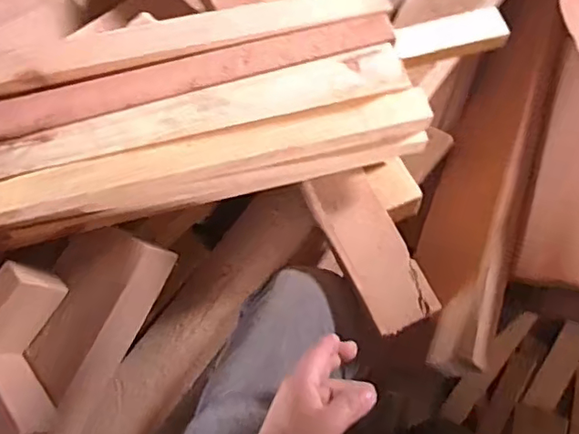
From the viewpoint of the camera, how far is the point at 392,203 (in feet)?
2.259

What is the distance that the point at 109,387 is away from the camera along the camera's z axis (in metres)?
0.684

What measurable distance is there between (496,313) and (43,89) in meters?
0.552

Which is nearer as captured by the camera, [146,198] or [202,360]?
[146,198]

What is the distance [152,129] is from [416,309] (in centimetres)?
34.8

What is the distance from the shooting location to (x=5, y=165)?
582 millimetres

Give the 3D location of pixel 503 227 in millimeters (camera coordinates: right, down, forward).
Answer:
(262, 13, 688)

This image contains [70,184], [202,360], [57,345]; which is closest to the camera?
[70,184]

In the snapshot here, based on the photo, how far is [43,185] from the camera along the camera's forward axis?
1.863 feet

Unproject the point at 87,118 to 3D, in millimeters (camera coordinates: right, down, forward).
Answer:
(-209, -103, 578)

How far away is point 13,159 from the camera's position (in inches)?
22.91

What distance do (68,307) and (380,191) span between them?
0.397 meters

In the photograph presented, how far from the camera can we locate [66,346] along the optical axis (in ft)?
2.060

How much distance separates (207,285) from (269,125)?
26.4 centimetres

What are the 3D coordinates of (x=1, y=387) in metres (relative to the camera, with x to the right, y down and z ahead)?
(-0.312, 0.185, 0.602)

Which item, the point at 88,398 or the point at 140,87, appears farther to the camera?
the point at 88,398

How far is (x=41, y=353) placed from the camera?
639mm

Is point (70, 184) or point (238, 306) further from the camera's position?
point (238, 306)

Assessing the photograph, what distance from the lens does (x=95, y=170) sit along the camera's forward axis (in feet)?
1.896

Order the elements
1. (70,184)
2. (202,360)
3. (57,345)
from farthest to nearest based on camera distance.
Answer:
(202,360) → (57,345) → (70,184)

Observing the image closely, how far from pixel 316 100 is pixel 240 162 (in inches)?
4.20

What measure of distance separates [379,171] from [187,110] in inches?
10.10

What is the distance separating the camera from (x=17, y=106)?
0.578 metres
